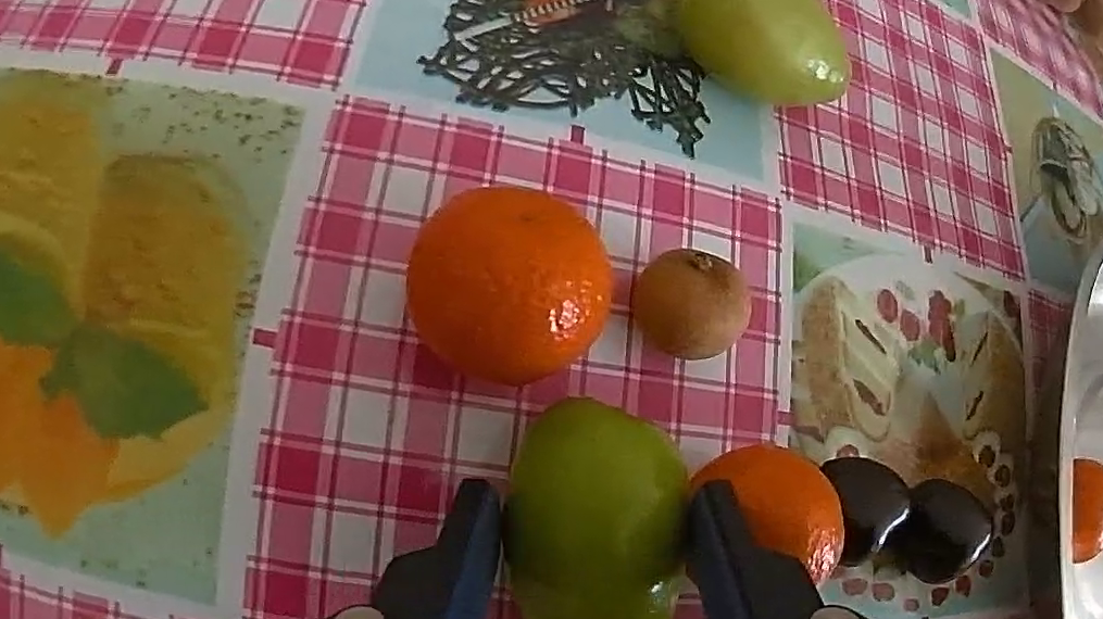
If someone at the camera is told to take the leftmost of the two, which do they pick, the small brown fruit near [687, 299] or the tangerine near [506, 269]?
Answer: The tangerine
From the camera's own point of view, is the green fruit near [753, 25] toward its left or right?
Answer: Right
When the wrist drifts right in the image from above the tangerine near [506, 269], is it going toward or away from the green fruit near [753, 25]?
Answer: Toward
